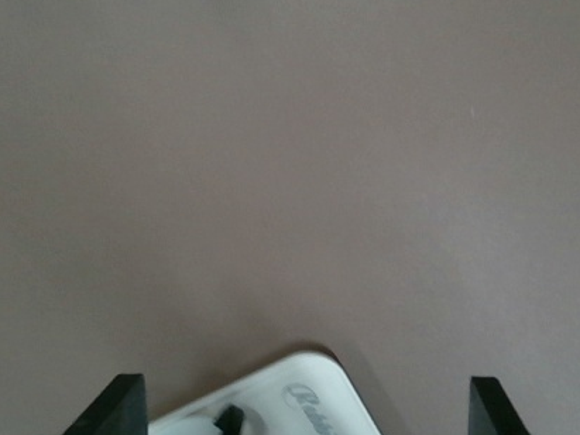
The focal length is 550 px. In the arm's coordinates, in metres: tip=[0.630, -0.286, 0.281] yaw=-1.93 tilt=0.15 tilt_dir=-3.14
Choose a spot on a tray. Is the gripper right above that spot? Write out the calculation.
Tray: at (305, 413)
Going straight down, the gripper lands at: (309, 195)
Gap right in the picture ≈ -0.010 m
Gap up in the picture ≈ -0.200 m
Picture right, in the arm's axes = (cos(yaw), sin(yaw)) = (cos(-1.93), sin(-1.93)) = (-0.352, -0.936)
Picture up, in the arm's axes = (-sin(yaw), cos(yaw)) = (0.936, -0.352)
Move = gap right × picture right + gap up × picture up = -0.010 × (-0.352, -0.936) + (-0.200) × (0.936, -0.352) = (-0.184, 0.080) m
Goal = tip + move = (0.630, -0.286) + (-0.184, 0.080) = (0.446, -0.206) m
Distance to move = √((-0.184)² + 0.080²) = 0.201 m
Lined up (within 0.02 m)? 0.201 ≥ 0.02, so no
